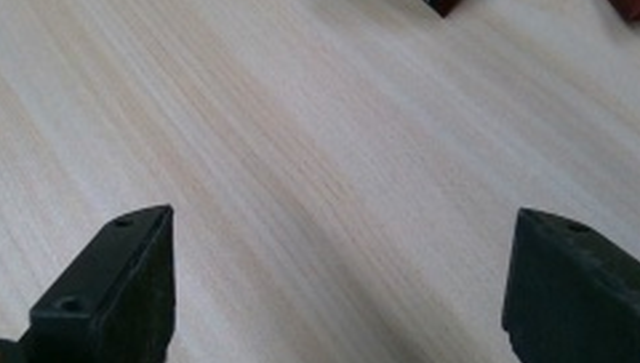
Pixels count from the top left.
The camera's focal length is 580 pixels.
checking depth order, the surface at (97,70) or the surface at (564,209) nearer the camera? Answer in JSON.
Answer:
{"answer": "surface at (564,209)"}
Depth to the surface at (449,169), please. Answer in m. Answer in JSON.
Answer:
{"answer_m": 0.148}
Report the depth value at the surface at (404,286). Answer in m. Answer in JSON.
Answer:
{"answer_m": 0.140}
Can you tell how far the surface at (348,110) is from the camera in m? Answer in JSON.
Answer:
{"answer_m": 0.156}
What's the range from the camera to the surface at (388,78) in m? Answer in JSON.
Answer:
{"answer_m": 0.158}
